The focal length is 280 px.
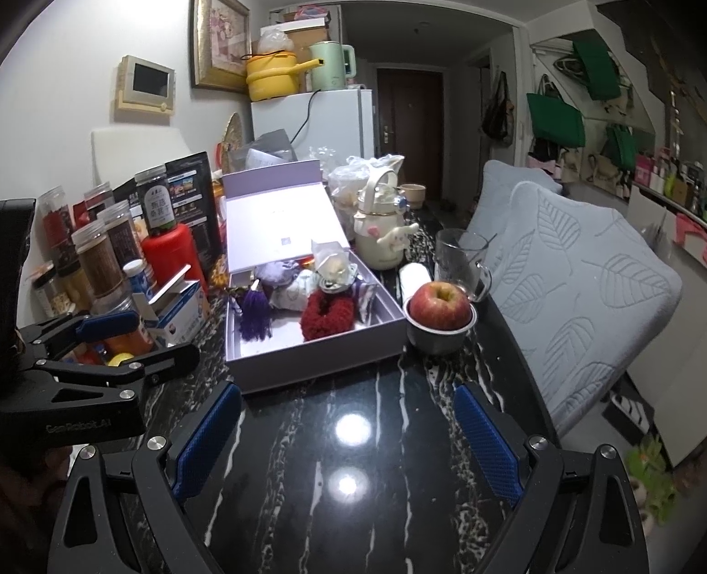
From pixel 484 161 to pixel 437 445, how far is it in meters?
3.150

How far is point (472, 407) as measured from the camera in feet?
0.316

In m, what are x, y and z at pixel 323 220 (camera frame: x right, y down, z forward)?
(-0.059, -0.132, 0.546)

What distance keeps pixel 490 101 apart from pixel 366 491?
102.50 inches

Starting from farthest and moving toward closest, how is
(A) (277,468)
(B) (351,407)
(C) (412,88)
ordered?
(C) (412,88) → (B) (351,407) → (A) (277,468)

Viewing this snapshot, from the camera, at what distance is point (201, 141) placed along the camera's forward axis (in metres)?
0.776

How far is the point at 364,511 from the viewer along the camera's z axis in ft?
0.624

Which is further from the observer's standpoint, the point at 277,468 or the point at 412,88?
the point at 412,88

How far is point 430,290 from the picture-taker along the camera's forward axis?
1.119ft

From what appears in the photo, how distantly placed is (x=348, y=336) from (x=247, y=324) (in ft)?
0.539

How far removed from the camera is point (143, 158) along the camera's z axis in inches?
19.26

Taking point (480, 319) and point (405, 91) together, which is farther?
point (405, 91)

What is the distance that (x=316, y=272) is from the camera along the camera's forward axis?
471mm

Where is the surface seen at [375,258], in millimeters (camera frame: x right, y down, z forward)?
(42, -55, 530)

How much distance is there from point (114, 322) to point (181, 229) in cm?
30.7

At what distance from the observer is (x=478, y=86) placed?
2.321m

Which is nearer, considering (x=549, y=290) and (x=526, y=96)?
(x=549, y=290)

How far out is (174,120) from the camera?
0.606 metres

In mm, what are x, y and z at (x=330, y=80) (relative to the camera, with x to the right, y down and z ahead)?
(-87, -857, 929)

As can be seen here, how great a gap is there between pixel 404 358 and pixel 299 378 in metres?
0.139

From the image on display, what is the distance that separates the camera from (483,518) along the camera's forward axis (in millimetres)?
169

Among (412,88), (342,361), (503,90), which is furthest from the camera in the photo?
(412,88)

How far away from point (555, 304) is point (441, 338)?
26.3 cm
